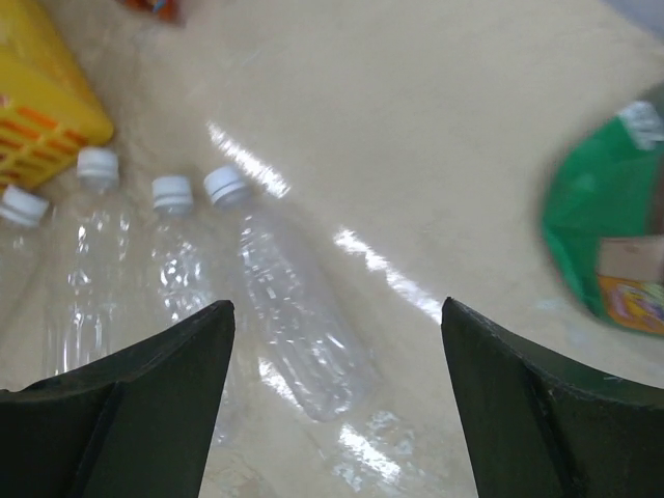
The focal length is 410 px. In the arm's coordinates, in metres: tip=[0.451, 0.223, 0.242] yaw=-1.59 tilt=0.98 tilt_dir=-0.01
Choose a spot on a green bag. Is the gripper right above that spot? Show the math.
Green bag: pixel (603, 218)
Spot straight below the gripper: (343, 300)
Gap right in the image: about 0.183 m
Gap up in the image: about 0.058 m
Image right, in the arm's axes = (cos(yaw), sin(yaw)) = (cos(-1.59), sin(-1.59)) = (-0.019, -1.000)
Image up, in the arm's axes = (-sin(yaw), cos(yaw)) = (1.000, -0.019)
Move = gap right * image right + gap up * image up = 0.183 * (-0.019, -1.000) + 0.058 * (1.000, -0.019) = (0.055, -0.184) m
Goal = tip + move = (0.451, 0.223) + (0.055, -0.184) = (0.506, 0.039) m
Distance to move = sqrt(0.055^2 + (-0.184)^2) = 0.192 m
Lined up (within 0.02 m)? 0.192 >= 0.02, so no
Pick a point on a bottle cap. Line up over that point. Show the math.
Bottle cap: pixel (171, 191)
Spot straight below the gripper: (343, 300)
Gap right in the image: about -0.136 m
Gap up in the image: about 0.085 m
Image right, in the arm's axes = (cos(yaw), sin(yaw)) = (cos(-1.59), sin(-1.59)) = (-0.019, -1.000)
Image up, in the arm's axes = (-sin(yaw), cos(yaw)) = (1.000, -0.019)
Move = gap right * image right + gap up * image up = -0.136 * (-0.019, -1.000) + 0.085 * (1.000, -0.019) = (0.088, 0.134) m
Goal = tip + move = (0.451, 0.223) + (0.088, 0.134) = (0.539, 0.357) m
Distance to move = sqrt(0.088^2 + 0.134^2) = 0.160 m
Lined up before the move (within 0.02 m)? 0.160 >= 0.02, so no
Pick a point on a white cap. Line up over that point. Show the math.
White cap: pixel (22, 208)
Spot straight below the gripper: (343, 300)
Gap right in the image: about -0.260 m
Gap up in the image: about 0.074 m
Image right, in the arm's axes = (cos(yaw), sin(yaw)) = (cos(-1.59), sin(-1.59)) = (-0.019, -1.000)
Image up, in the arm's axes = (-sin(yaw), cos(yaw)) = (1.000, -0.019)
Move = gap right * image right + gap up * image up = -0.260 * (-0.019, -1.000) + 0.074 * (1.000, -0.019) = (0.079, 0.259) m
Goal = tip + move = (0.451, 0.223) + (0.079, 0.259) = (0.530, 0.482) m
Distance to move = sqrt(0.079^2 + 0.259^2) = 0.271 m
Lined up before the move (within 0.02 m)? 0.271 >= 0.02, so no
